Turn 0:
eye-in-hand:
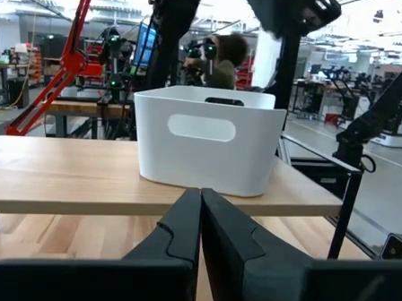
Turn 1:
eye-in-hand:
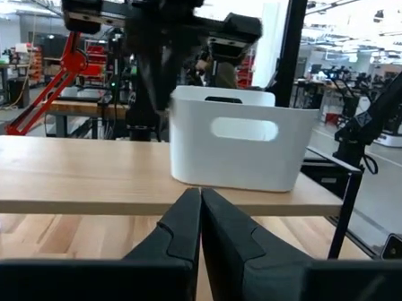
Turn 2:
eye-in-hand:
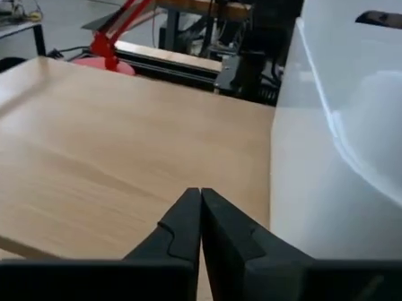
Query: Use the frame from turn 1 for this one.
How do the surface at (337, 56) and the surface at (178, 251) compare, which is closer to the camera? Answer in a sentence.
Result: For the surface at (337, 56) versus the surface at (178, 251), closer to the camera is the surface at (178, 251).
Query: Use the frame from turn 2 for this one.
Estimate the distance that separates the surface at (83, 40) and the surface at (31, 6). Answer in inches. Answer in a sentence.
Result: The actual distance between the surface at (83, 40) and the surface at (31, 6) is close to 52.3 inches.
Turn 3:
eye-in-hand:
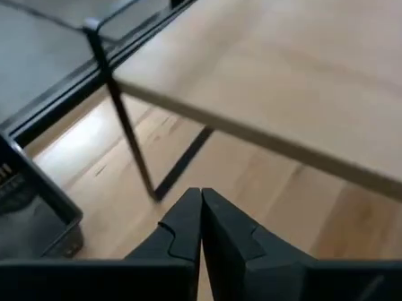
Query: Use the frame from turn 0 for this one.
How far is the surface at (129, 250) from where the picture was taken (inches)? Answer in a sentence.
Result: From where the picture was taken, the surface at (129, 250) is about 15.5 inches away.
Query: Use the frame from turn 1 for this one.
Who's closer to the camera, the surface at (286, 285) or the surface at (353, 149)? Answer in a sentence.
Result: Between the surface at (286, 285) and the surface at (353, 149), the one that comes first in depth is the surface at (286, 285).
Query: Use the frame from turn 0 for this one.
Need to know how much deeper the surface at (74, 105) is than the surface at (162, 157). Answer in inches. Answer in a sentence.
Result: From the viewpoint, the surface at (74, 105) is farther than the surface at (162, 157) by approximately 56.5 inches.
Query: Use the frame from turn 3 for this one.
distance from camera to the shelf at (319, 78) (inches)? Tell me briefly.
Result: The camera depth at the shelf at (319, 78) is 6.1 inches.
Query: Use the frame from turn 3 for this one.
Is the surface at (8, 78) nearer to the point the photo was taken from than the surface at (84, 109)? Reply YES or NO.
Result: NO
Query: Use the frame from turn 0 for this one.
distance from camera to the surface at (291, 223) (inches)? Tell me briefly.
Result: The depth of the surface at (291, 223) is 20.4 inches.
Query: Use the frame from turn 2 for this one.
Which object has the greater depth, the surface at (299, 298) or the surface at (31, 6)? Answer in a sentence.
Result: In terms of distance to the camera, between the surface at (299, 298) and the surface at (31, 6) the larger belongs to the surface at (31, 6).
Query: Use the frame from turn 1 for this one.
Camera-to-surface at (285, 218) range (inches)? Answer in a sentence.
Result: Along the camera's viewing axis, the surface at (285, 218) is 21.0 inches out.
